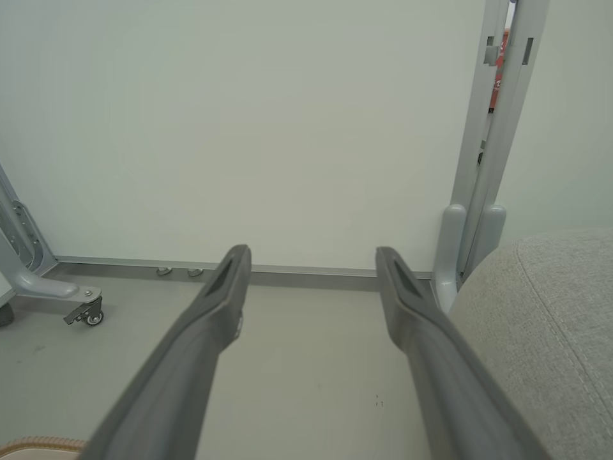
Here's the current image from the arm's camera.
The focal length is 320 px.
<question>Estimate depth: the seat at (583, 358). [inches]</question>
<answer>About 7.4 inches.</answer>
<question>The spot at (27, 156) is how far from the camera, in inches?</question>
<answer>About 24.2 inches.</answer>
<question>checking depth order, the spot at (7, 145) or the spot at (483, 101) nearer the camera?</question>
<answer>The spot at (483, 101).</answer>
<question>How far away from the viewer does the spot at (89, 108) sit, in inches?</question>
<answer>About 21.4 inches.</answer>
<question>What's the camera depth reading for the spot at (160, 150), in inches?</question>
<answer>About 22.5 inches.</answer>
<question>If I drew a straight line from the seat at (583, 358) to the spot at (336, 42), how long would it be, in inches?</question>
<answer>About 17.8 inches.</answer>
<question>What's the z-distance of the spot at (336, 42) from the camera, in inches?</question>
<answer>About 17.6 inches.</answer>
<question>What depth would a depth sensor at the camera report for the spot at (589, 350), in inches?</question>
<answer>About 7.5 inches.</answer>
